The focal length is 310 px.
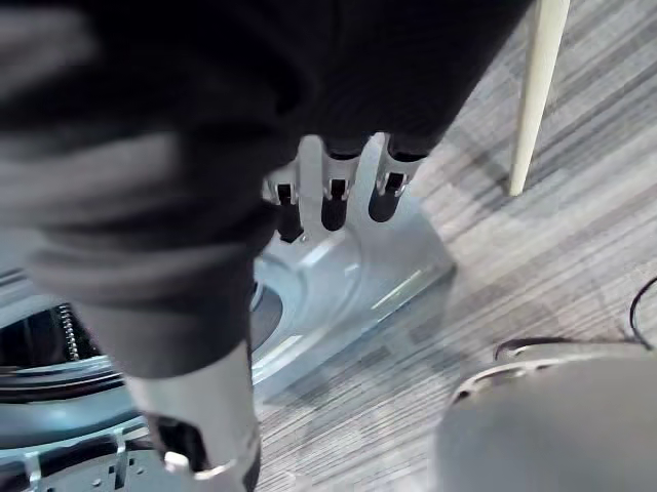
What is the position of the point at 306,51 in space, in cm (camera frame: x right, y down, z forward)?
(-0.2, -2.8, 4.1)

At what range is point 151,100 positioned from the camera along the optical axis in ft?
0.131

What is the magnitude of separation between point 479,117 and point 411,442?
2.023ft

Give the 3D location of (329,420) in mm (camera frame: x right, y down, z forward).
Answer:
(20, 347, 662)

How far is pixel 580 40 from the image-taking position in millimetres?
502

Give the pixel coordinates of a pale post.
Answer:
[538,93]

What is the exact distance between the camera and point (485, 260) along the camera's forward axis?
0.541 metres

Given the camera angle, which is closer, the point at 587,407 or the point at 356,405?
the point at 587,407

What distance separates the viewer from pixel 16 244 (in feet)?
0.162

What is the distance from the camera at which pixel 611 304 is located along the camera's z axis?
1.486 ft

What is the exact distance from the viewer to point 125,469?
1.204ft

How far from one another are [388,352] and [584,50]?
62.3 centimetres

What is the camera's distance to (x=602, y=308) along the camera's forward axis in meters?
0.458

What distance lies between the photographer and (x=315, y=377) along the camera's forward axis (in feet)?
2.257

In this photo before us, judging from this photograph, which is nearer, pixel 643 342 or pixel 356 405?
pixel 643 342

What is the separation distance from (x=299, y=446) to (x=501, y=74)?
33.74 inches

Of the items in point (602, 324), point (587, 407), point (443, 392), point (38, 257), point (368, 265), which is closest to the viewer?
point (38, 257)

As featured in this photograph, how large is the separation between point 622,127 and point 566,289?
0.265 m
